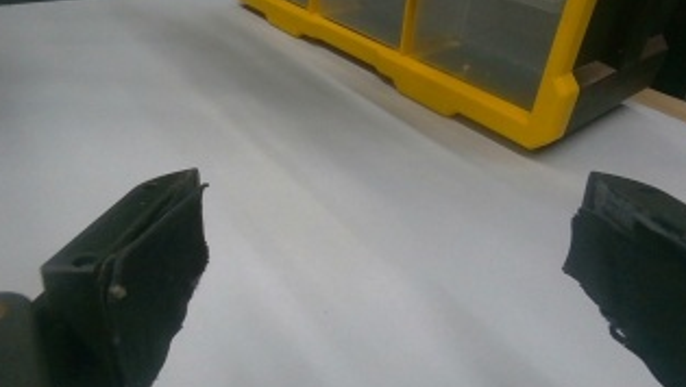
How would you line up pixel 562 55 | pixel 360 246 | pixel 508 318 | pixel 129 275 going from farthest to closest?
pixel 562 55, pixel 360 246, pixel 508 318, pixel 129 275

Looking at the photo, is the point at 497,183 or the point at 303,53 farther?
the point at 303,53

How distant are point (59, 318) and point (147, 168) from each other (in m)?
0.219

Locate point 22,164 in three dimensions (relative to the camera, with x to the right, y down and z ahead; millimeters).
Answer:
(-184, -17, 269)

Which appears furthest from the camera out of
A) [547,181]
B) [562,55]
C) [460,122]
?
[460,122]

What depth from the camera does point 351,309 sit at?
0.661ft

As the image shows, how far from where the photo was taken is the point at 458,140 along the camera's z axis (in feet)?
1.044

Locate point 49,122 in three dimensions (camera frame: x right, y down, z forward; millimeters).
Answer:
(-193, -46, 306)

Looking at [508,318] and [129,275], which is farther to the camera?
[508,318]

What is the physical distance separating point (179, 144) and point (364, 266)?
14.7 cm

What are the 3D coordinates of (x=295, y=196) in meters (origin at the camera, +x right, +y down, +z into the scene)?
(-0.026, 0.002, 0.259)

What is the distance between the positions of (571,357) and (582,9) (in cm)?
17.4

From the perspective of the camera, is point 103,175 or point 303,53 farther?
point 303,53

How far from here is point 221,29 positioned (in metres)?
0.461

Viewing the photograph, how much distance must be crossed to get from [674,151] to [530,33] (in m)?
0.141

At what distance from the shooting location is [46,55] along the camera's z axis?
0.390 metres

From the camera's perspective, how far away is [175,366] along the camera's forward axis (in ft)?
0.578

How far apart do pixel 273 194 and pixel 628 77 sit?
0.254 metres

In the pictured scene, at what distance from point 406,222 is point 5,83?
317 millimetres

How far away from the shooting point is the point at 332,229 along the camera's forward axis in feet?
0.787

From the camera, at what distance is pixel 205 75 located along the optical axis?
37.8cm

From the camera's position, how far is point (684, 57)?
1351mm

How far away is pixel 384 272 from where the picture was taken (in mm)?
219
